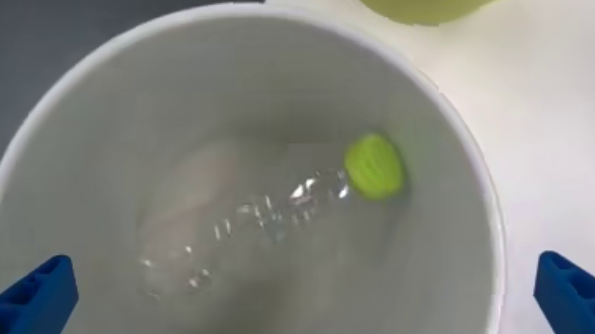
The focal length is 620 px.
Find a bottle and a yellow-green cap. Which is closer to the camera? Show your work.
Bottle: pixel (217, 259), depth ≈ 45.1 cm
Yellow-green cap: pixel (374, 164), depth ≈ 31.6 cm
Compare the depths: 31.6 < 45.1
Answer: yellow-green cap
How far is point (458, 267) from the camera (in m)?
0.283
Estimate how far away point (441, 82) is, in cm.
51.0
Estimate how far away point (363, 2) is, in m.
0.512
